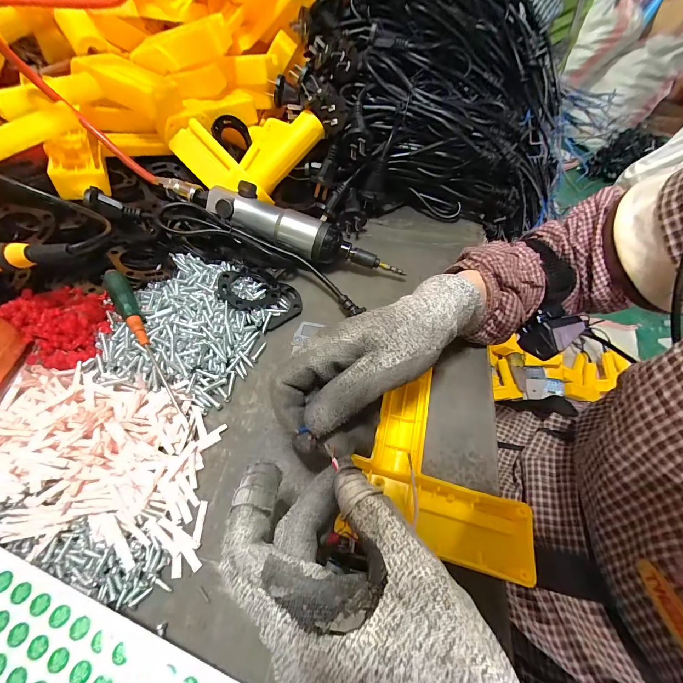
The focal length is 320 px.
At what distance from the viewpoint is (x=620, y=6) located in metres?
1.53

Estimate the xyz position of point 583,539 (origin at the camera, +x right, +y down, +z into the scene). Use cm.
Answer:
(22.1, 18.1, 29.6)

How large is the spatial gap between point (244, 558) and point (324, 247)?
0.894 ft

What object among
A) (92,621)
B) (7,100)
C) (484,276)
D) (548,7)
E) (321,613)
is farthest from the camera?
(548,7)

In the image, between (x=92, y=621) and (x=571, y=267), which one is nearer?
(x=92, y=621)

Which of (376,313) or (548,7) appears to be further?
(548,7)

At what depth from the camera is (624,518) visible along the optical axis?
0.23 m

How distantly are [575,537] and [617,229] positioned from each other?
10.90 inches

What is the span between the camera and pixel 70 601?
174 millimetres

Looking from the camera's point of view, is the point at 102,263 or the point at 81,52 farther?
the point at 81,52

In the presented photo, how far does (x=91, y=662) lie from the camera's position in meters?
0.16

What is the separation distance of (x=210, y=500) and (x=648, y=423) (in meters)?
0.30

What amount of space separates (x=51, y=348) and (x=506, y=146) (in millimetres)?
505

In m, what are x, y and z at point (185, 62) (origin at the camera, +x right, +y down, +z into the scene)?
(-0.175, -0.310, 0.353)

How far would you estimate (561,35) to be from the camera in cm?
78.0

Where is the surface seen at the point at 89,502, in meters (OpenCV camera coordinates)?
(-0.162, 0.104, 0.204)

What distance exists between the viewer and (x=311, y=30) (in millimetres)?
382

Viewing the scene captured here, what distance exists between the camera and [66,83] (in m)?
0.34

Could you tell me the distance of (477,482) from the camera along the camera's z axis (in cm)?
23.3

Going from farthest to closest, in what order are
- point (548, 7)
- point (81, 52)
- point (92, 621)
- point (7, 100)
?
point (548, 7)
point (81, 52)
point (7, 100)
point (92, 621)

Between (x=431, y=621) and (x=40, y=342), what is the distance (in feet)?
1.00

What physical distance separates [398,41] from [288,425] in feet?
1.46

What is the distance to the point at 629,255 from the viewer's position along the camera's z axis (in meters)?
0.26
